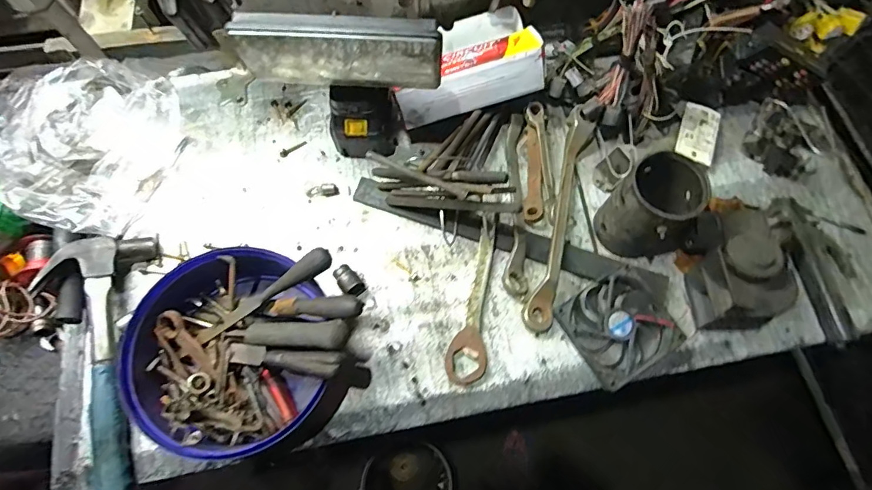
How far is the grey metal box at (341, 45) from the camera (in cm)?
50.5
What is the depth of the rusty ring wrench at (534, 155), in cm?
64.7
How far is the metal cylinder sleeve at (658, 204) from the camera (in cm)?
57.6
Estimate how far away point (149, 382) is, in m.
0.493
